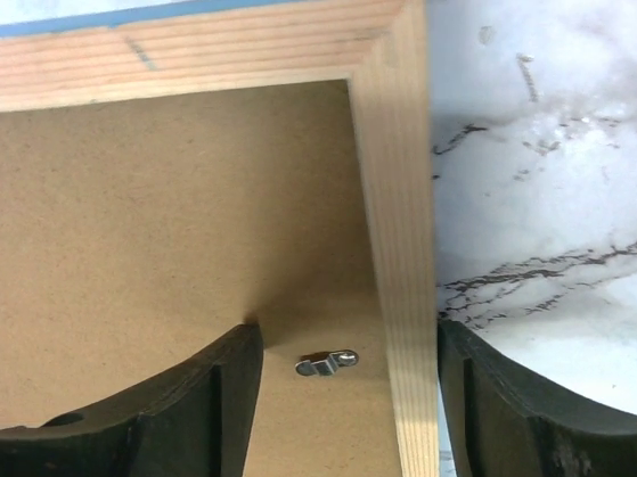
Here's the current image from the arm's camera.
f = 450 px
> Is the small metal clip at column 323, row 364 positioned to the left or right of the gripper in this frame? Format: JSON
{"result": "left"}
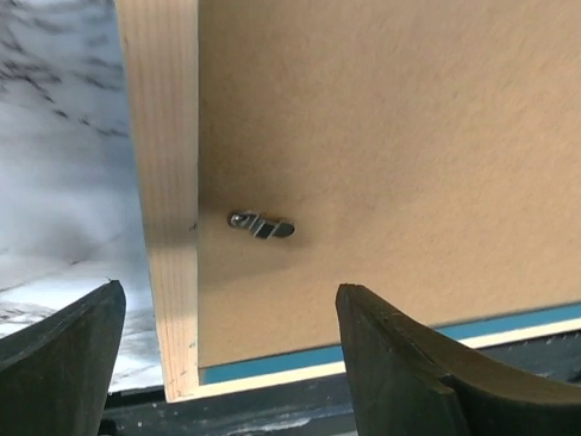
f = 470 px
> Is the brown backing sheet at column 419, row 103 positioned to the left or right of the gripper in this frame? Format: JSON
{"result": "right"}
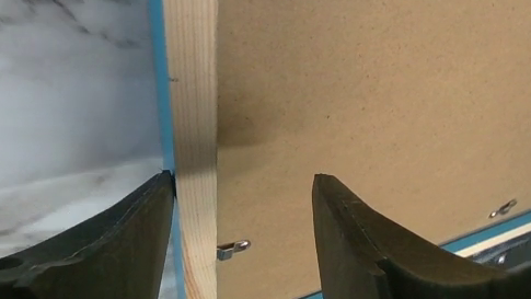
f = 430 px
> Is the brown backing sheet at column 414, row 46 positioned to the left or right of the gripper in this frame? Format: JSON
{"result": "right"}
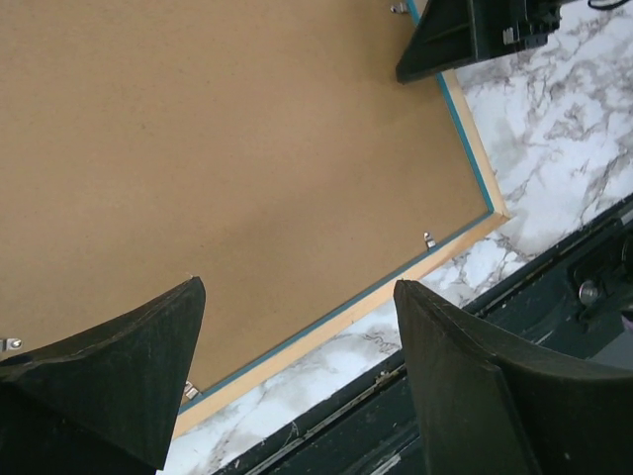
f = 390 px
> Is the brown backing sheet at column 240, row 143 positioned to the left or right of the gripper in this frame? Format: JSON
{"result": "left"}
